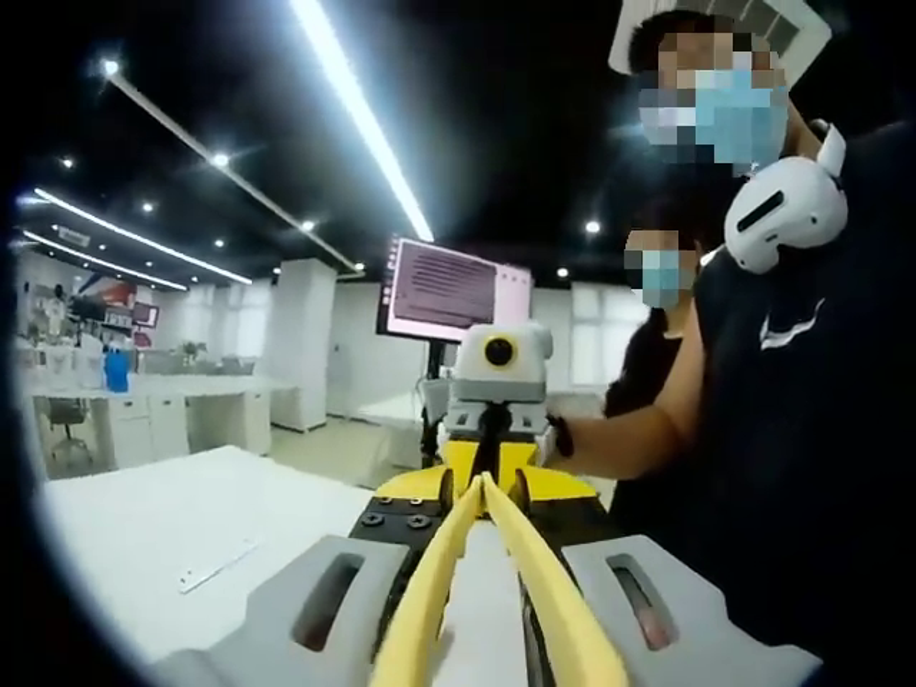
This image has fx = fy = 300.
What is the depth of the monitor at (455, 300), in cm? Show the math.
True span ≈ 32.3 cm
Edge pixels: (450, 341), (461, 253)
Apparent span = √((461 - 450)² + (341 - 253)²) = 89 px
Depth = focal length · true span / apparent span = 300 · 32.3 / 89 = 108.9 cm
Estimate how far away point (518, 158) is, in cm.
239.5
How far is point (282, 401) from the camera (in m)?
3.564
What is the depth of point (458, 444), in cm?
17.9
